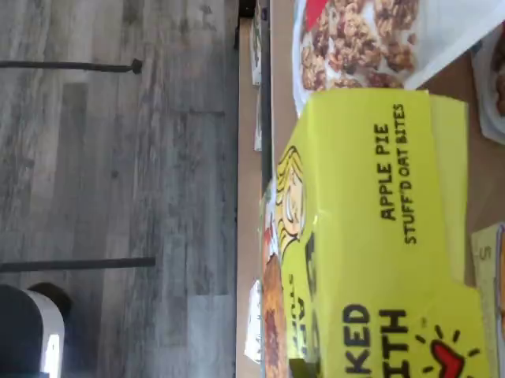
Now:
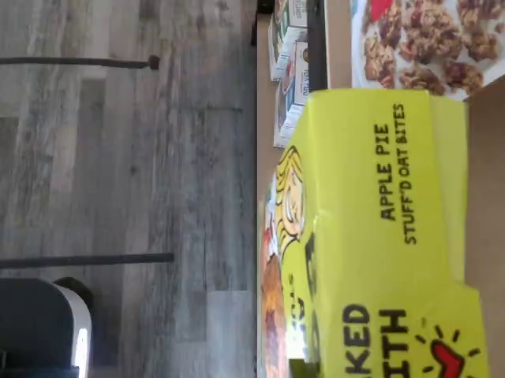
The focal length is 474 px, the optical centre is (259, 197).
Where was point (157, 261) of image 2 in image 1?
[137, 265]
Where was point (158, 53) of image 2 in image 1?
[141, 56]
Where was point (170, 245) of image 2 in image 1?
[150, 249]
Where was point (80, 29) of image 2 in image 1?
[63, 33]
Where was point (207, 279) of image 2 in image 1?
[188, 284]
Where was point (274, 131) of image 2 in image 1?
[254, 135]
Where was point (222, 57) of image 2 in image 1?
[206, 61]
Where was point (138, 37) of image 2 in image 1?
[121, 41]
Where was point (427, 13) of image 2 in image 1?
[349, 23]
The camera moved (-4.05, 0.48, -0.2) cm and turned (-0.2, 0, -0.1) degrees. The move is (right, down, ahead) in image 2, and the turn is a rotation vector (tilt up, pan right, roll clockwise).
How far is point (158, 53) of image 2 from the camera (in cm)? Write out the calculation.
In image 1: (141, 56)
Lens distortion: small
Without the rotation = (141, 56) rotated by (0.2, 0, 0.1) degrees = (141, 54)
Parallax in x = 141 - 158 = -17 px
Pixels from centre = 141 - 259 = -118 px
Depth = (focal length * move right - pixels from centre * move ahead) / parallax = (474 * (-4.05) - (-118) * (-0.2)) / (-17) = (-1919.7 - 23.6) / (-17) = -1943.3 / (-17) = 114.3 cm
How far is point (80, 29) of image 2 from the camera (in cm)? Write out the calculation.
In image 1: (63, 33)
Lens distortion: small
Without the rotation = (63, 33) rotated by (0.2, 0, 0.1) degrees = (63, 31)
Parallax in x = 63 - 80 = -17 px
Pixels from centre = 63 - 259 = -196 px
Depth = (focal length * move right - pixels from centre * move ahead) / parallax = (474 * (-4.05) - (-196) * (-0.2)) / (-17) = (-1919.7 - 39.2) / (-17) = -1958.9 / (-17) = 115.2 cm
